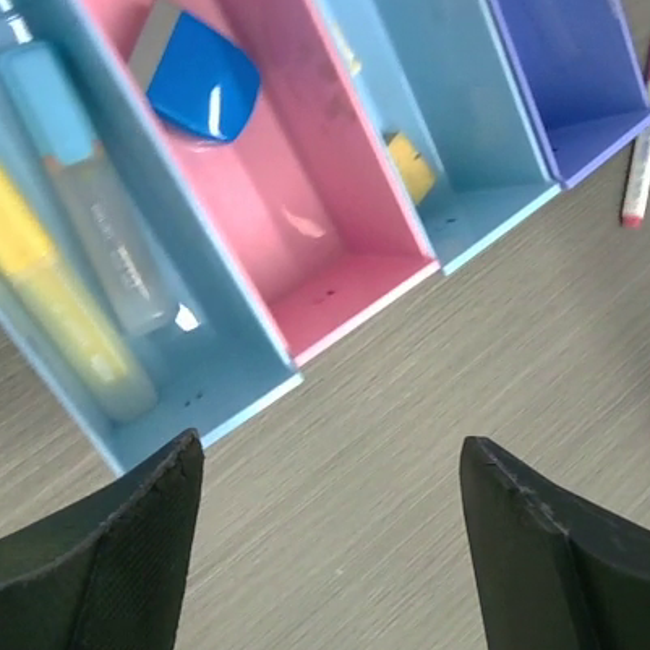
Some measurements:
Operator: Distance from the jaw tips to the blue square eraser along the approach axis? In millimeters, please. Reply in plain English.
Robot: 170 mm more.
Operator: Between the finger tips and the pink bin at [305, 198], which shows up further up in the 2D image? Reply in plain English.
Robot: The pink bin at [305, 198] is further up in the 2D image.
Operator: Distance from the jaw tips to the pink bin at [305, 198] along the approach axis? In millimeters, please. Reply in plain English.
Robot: 178 mm more.
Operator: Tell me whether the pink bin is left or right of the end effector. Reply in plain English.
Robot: Going by the photo, left.
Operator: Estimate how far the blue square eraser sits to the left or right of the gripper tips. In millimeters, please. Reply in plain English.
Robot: I'd say 57 mm left.
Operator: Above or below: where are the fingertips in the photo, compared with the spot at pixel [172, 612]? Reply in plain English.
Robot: The fingertips appear above the spot at pixel [172, 612] in the photo.
